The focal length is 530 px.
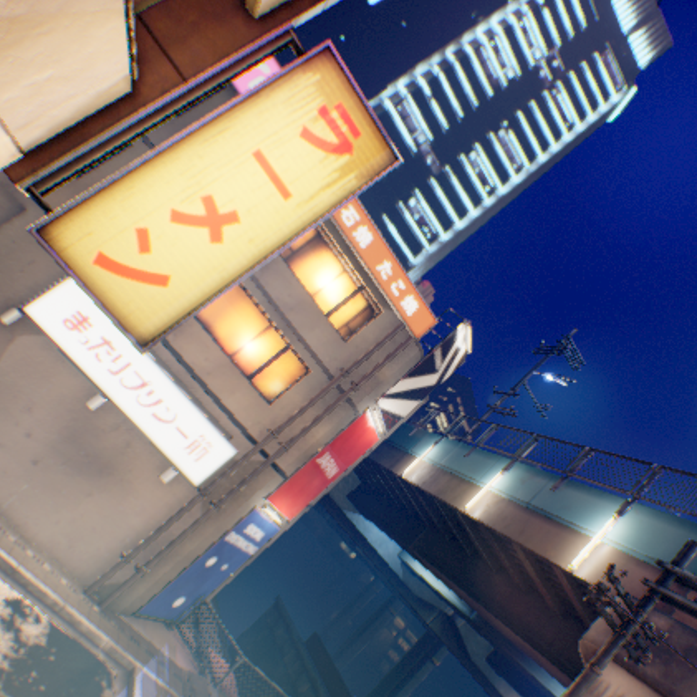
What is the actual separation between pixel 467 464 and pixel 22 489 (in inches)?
545

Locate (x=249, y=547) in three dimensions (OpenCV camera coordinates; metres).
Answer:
(-3.23, 6.67, 17.44)

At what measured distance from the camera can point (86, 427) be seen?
47.2 ft

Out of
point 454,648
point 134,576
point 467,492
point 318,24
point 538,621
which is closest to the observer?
point 134,576

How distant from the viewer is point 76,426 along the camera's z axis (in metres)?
14.3

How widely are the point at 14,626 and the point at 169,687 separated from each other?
182 inches

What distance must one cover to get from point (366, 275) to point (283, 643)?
2553 centimetres

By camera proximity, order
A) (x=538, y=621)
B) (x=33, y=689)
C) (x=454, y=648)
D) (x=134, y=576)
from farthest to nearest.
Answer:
1. (x=454, y=648)
2. (x=538, y=621)
3. (x=134, y=576)
4. (x=33, y=689)

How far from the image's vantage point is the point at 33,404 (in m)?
14.0

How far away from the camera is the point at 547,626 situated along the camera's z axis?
50.2 feet

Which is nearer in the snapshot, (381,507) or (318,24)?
(381,507)

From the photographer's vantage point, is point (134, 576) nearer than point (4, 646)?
No

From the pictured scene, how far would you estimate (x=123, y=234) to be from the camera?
514 cm

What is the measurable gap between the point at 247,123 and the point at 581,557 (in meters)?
12.2

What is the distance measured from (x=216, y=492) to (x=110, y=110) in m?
12.2

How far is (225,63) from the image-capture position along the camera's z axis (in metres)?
5.49

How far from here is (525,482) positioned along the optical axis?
16303 mm

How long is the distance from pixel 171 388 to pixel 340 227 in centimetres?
671

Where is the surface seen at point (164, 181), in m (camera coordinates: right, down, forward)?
(-1.66, -1.50, 5.25)

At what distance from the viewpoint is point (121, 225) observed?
16.9 feet

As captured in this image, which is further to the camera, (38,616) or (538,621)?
(538,621)

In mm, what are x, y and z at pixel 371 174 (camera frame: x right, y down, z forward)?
(284, -1833, 5905)

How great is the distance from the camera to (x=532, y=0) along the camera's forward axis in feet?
170
